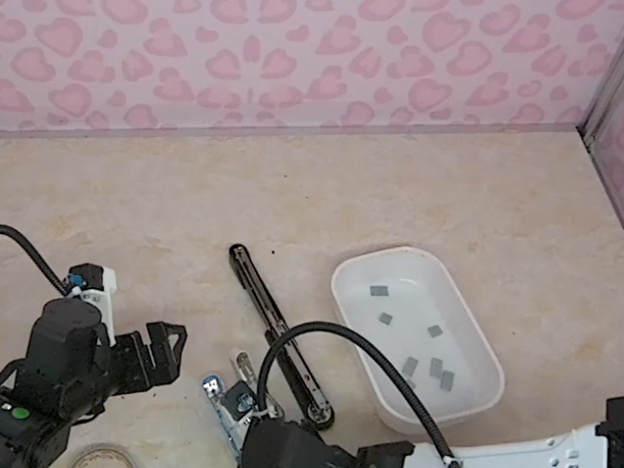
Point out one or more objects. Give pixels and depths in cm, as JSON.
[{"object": "black stapler", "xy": [240, 258], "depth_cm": 103.9}]
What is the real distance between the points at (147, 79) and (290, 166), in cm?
28.0
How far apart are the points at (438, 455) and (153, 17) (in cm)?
76.1
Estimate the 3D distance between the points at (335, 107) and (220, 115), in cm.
20.0
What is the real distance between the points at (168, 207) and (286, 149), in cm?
23.2
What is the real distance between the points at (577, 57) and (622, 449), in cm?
83.8
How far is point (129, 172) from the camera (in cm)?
118.4
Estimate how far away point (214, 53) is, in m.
1.15
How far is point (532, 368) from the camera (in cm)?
95.8
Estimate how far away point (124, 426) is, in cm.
90.7
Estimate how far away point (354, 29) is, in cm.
111.3
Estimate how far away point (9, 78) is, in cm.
118.3
